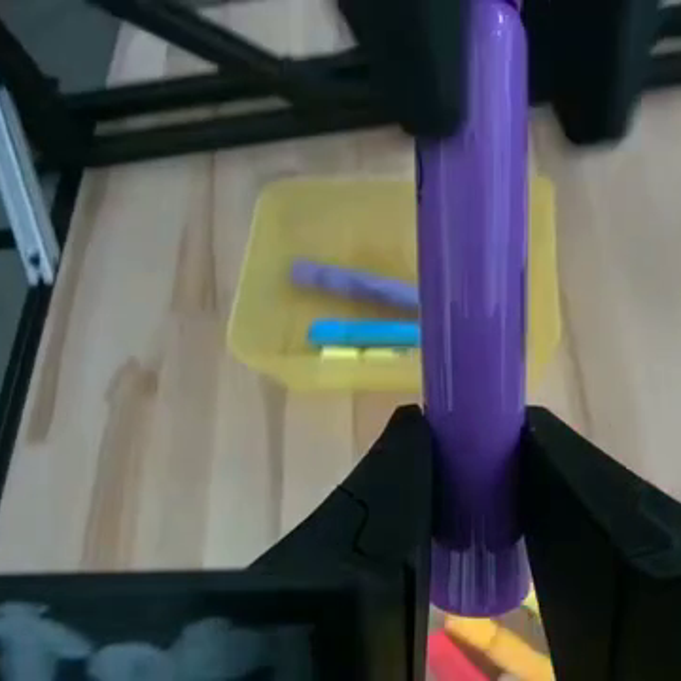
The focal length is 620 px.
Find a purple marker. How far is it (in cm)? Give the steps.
Location: (473, 199)
Opposite edges: (422, 308), (525, 308)
Apparent size = 525 - 422 = 103 px
Actual size ~ 1.5 cm
Distance = focal length * actual size / apparent size = 620 * 1.5 / 103 = 9.0 cm
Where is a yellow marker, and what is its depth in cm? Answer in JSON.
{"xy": [511, 653], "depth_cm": 30.4}
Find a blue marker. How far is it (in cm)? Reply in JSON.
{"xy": [330, 331], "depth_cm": 39.4}
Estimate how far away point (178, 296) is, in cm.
44.4
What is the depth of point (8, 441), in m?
0.406
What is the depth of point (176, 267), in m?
0.456
